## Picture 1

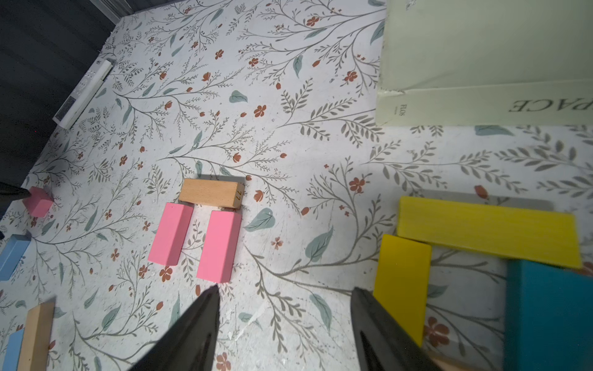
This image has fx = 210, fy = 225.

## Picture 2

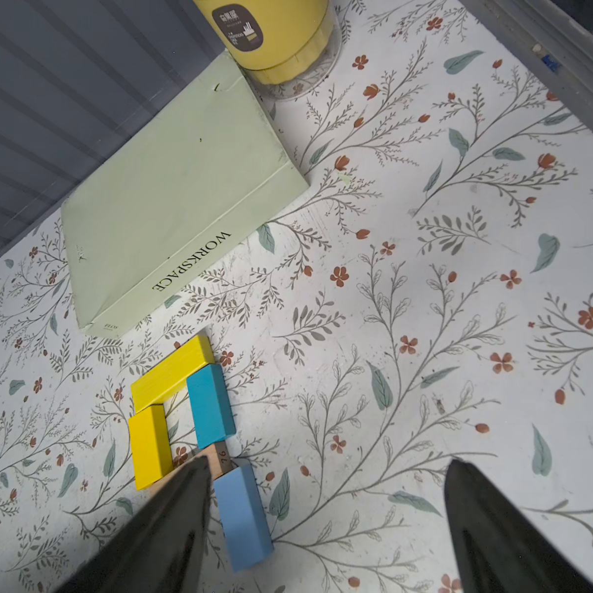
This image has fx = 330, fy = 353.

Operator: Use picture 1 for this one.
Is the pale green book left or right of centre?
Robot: right
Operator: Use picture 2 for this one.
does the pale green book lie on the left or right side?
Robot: left
